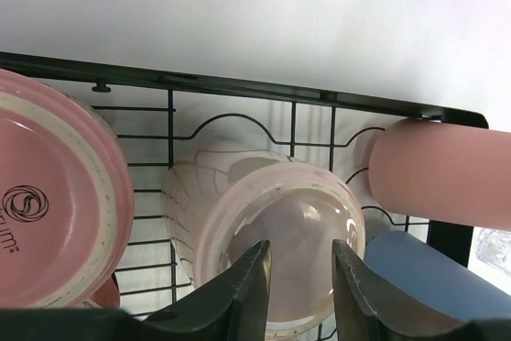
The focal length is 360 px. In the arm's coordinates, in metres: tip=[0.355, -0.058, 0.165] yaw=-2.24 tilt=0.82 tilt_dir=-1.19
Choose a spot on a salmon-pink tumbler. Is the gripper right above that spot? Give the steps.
Salmon-pink tumbler: pixel (456, 174)
Going straight down, the gripper lands at: (291, 243)
Error right in the image ≈ 0.138 m
Error up in the image ≈ 0.020 m
Image right, in the arm's axes = (cos(yaw), sin(yaw)) = (cos(-2.24), sin(-2.24)) = (-0.620, -0.784)
Image up, in the arm's axes = (-sin(yaw), cos(yaw)) = (0.784, -0.620)
Move = error right * image right + error up * image up = 0.138 * (-0.620, -0.784) + 0.020 * (0.784, -0.620) = (-0.070, -0.121) m
Goal = tip + move = (0.355, -0.058) + (-0.070, -0.121) = (0.285, -0.179) m
Length of the move = sqrt((-0.070)^2 + (-0.121)^2) = 0.140 m
Lined up (within 0.02 m)? 0.140 >= 0.02, so no
